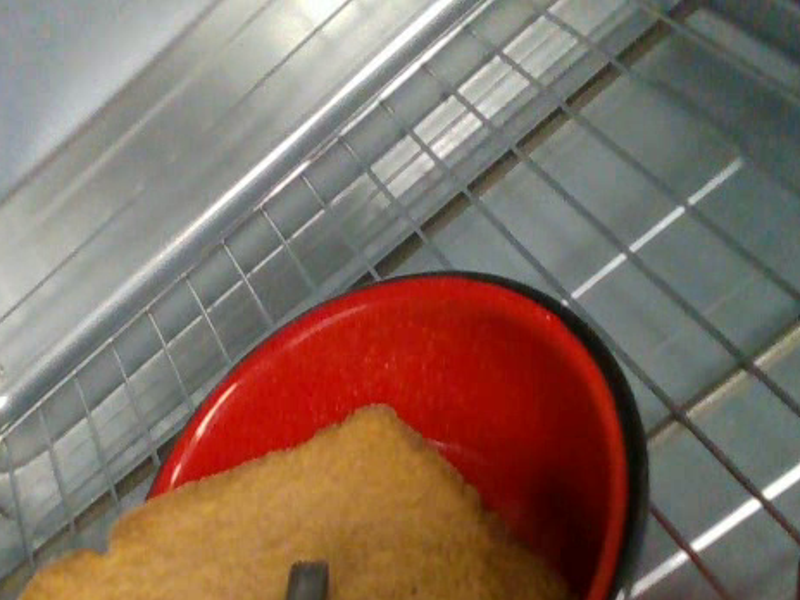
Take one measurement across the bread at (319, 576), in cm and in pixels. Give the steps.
True span ≈ 14.0 cm
Edge pixels: (20, 595), (543, 563)
Span in the image = √((543 - 20)² + (595 - 563)²) = 524 px
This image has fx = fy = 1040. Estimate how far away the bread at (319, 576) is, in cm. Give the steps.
Distance = focal length · true span / span in the image = 1040 · 14.0 / 524 = 27.8 cm
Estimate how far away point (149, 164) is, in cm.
45.7
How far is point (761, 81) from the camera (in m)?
0.371
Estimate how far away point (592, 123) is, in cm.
40.6
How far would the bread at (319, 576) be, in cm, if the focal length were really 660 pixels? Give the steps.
Distance = focal length · true span / span in the image = 660 · 14.0 / 524 = 17.6 cm
